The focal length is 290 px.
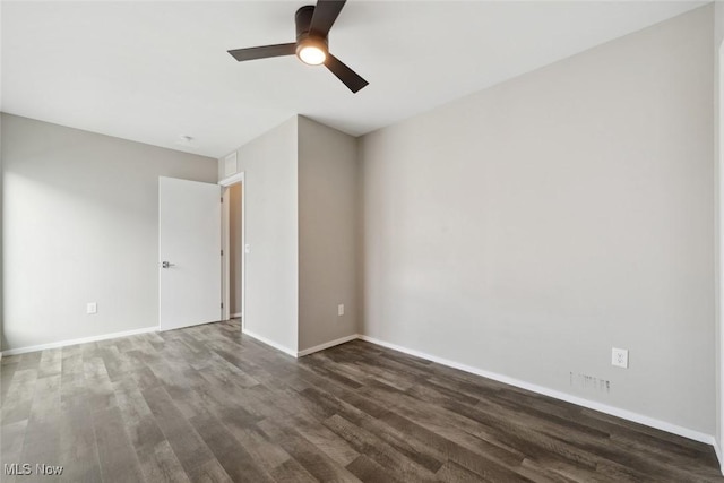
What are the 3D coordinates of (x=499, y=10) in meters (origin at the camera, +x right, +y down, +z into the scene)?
(0.84, -1.41, 1.75)

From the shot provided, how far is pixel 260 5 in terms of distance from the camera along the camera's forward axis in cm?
170

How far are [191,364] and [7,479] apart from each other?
1.44 meters

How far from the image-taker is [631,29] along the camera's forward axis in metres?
1.93

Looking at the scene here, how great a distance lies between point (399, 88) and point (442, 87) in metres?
0.39

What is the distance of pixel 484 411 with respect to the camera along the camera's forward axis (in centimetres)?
208

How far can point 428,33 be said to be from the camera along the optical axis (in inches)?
76.7

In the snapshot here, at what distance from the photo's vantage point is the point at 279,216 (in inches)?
134

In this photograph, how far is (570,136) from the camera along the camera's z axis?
2.19 metres

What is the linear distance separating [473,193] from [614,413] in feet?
6.35

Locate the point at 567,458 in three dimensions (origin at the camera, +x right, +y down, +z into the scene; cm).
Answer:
(116, 122, 161)

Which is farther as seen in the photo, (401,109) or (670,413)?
(401,109)

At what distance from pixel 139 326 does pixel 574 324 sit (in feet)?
16.3

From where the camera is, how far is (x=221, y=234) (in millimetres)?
4637

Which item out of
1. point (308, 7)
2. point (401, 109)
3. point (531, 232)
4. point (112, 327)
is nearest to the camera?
point (308, 7)

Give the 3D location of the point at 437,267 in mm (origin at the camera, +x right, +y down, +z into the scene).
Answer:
(786, 272, 2994)

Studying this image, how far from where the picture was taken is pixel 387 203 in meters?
3.45

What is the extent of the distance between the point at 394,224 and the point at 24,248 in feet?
13.6

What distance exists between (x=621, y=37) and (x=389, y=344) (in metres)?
3.35

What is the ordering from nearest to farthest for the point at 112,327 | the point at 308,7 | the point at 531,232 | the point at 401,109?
the point at 308,7 → the point at 531,232 → the point at 401,109 → the point at 112,327

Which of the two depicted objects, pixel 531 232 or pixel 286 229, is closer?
pixel 531 232

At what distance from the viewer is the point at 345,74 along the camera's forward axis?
1919mm
